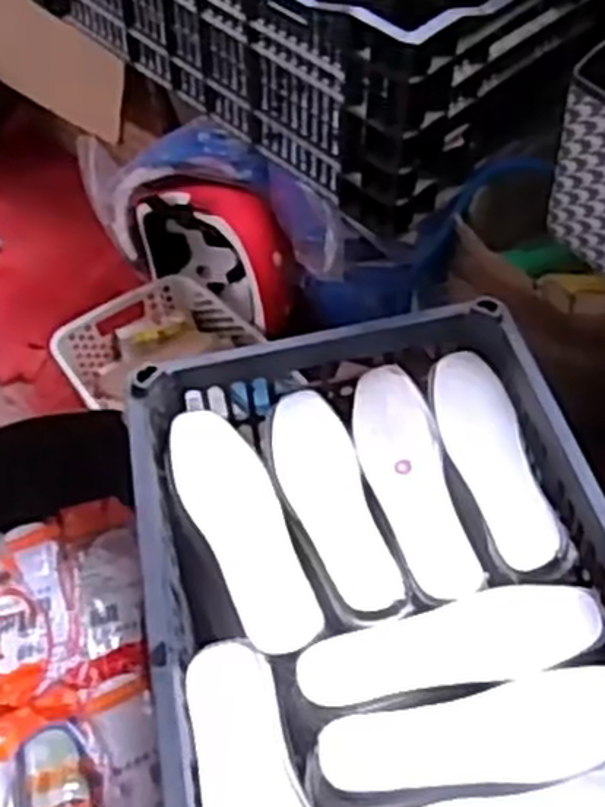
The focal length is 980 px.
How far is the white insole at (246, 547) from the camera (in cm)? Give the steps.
Edge pixels: (188, 412), (300, 650)
Physical size ≈ 21.2 cm
Size in the image = sqrt((300 - 188)^2 + (650 - 412)^2) = 263 px
Depth = focal length * physical size / size in the image = 980 * 21.2 / 263 = 79.0 cm
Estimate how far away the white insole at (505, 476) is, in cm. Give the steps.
Edge pixels: (449, 354), (536, 573)
Physical size ≈ 20.2 cm
Size in the image = sqrt((536 - 449)^2 + (573 - 354)^2) = 236 px
Depth = focal length * physical size / size in the image = 980 * 20.2 / 236 = 83.9 cm
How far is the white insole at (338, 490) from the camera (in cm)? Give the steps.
Edge pixels: (290, 393), (374, 618)
Physical size ≈ 20.2 cm
Size in the image = sqrt((374 - 290)^2 + (618 - 393)^2) = 240 px
Depth = focal length * physical size / size in the image = 980 * 20.2 / 240 = 82.5 cm
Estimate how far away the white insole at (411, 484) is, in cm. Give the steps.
Edge pixels: (371, 369), (450, 600)
Physical size ≈ 20.7 cm
Size in the image = sqrt((450 - 371)^2 + (600 - 369)^2) = 244 px
Depth = focal length * physical size / size in the image = 980 * 20.7 / 244 = 83.1 cm
